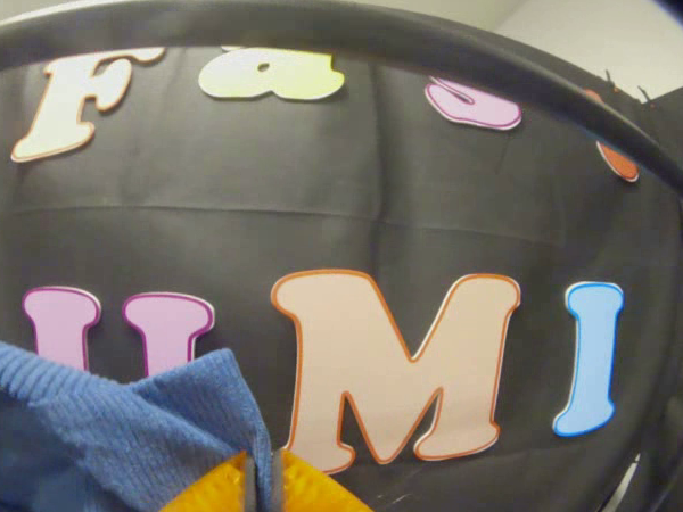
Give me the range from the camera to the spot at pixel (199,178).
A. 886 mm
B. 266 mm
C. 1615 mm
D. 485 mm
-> D. 485 mm
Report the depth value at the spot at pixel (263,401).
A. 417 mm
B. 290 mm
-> A. 417 mm
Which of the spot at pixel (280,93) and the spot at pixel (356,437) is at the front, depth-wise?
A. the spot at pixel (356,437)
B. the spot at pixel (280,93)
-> A. the spot at pixel (356,437)
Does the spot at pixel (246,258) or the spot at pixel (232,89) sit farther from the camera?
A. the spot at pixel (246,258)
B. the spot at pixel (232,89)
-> B. the spot at pixel (232,89)
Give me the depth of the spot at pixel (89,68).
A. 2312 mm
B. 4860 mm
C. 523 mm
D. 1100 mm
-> C. 523 mm
